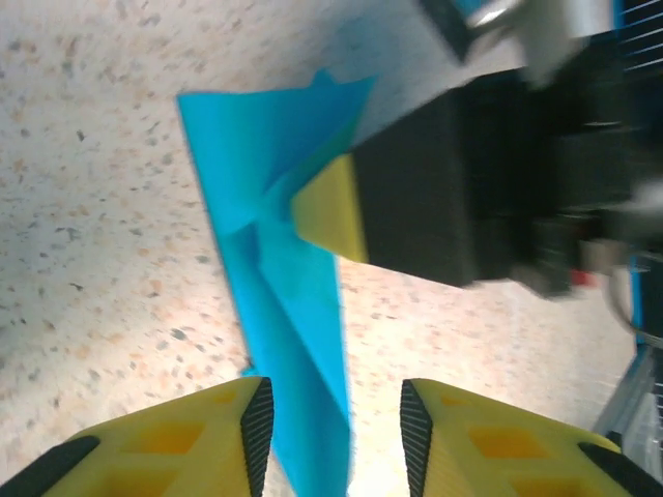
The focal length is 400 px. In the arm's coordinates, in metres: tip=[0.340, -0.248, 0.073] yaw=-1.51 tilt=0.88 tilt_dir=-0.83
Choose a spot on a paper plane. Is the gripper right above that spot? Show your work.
Paper plane: pixel (301, 301)
Spot straight below the gripper: (209, 350)
Gap right in the image ≈ 0.037 m
Gap up in the image ≈ 0.015 m
Image right, in the arm's axes = (cos(yaw), sin(yaw)) = (cos(-1.51), sin(-1.51)) = (0.061, -0.998)
Image up, in the arm's axes = (-sin(yaw), cos(yaw)) = (0.998, 0.061)
Move = gap right · image right + gap up · image up = 0.037 · (0.061, -0.998) + 0.015 · (0.998, 0.061) = (0.017, -0.036) m
Goal = tip + move = (0.340, -0.248) + (0.017, -0.036) = (0.357, -0.284) m
Length of the move = √(0.017² + (-0.036)²) = 0.040 m
Lined up (within 0.02 m)? 0.040 ≥ 0.02, so no
